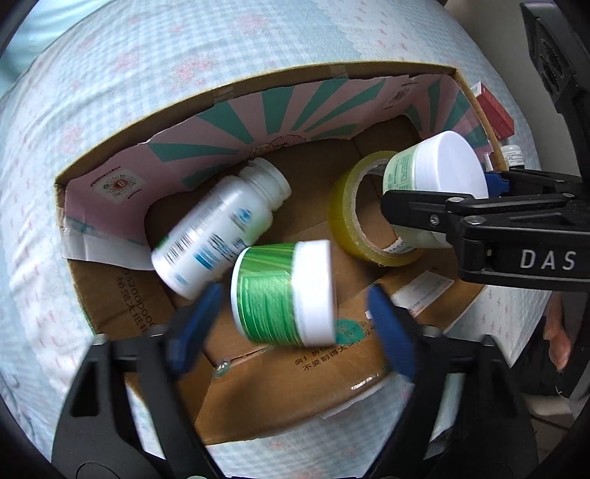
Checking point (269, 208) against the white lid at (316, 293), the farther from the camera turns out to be point (269, 208).
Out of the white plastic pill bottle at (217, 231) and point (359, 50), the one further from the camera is point (359, 50).
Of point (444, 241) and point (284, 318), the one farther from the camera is point (284, 318).
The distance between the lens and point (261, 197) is 14.8cm.
